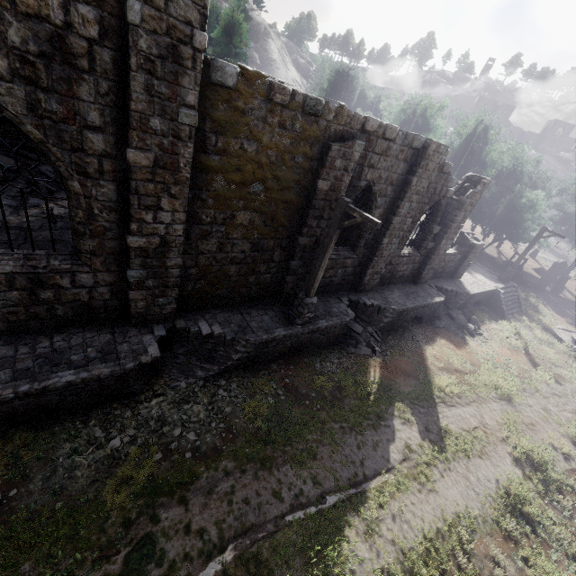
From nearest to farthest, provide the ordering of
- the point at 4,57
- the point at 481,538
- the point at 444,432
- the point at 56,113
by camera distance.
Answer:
the point at 4,57 → the point at 56,113 → the point at 481,538 → the point at 444,432

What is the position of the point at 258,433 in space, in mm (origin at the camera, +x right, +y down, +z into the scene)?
(-782, 3888, 7703)

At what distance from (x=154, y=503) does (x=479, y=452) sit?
10340mm

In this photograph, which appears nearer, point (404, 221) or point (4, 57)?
point (4, 57)

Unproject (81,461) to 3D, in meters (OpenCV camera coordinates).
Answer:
(-4.53, 3.80, 6.32)

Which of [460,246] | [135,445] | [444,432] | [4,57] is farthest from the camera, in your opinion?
[460,246]

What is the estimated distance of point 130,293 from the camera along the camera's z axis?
7.80 meters

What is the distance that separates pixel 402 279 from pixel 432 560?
1260 centimetres

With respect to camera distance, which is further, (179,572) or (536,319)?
(536,319)

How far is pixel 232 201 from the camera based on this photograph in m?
8.22

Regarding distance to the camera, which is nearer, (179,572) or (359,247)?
(179,572)

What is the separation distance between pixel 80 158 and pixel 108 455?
6.49 m

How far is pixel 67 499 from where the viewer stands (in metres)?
5.64

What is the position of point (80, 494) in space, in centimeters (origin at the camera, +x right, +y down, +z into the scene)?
(-422, 420, 586)

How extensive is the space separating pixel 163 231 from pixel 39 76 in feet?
11.2

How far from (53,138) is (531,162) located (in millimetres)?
44487

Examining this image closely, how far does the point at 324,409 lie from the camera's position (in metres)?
9.55

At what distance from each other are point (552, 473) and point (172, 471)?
1299 cm

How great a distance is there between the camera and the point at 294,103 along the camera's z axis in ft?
24.7

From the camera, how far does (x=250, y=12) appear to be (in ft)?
208

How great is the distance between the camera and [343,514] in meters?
7.01

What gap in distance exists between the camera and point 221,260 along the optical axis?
9242 millimetres

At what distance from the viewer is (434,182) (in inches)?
505
